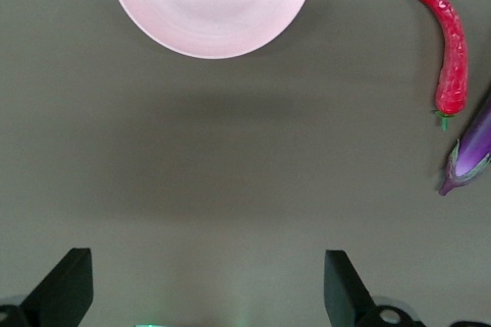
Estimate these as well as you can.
Suppose the curved red chili pepper seen at <451, 87> is slid to the left in the camera's view while the gripper stays still. Relative to the gripper, is the curved red chili pepper seen at <451, 87> moving away from it or toward it?
Answer: toward it
If this photo were printed on thin paper, held up to a light and viewed from the back, on which side would the curved red chili pepper seen at <451, 87> be: left or right?
Answer: left
